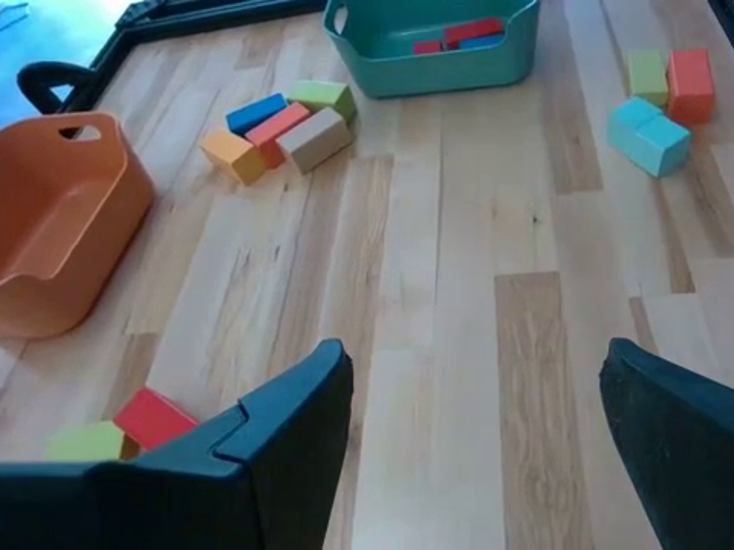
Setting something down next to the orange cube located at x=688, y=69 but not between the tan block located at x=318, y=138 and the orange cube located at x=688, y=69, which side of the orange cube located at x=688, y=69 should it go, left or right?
Right
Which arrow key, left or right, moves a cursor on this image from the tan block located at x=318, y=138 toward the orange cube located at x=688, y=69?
Right
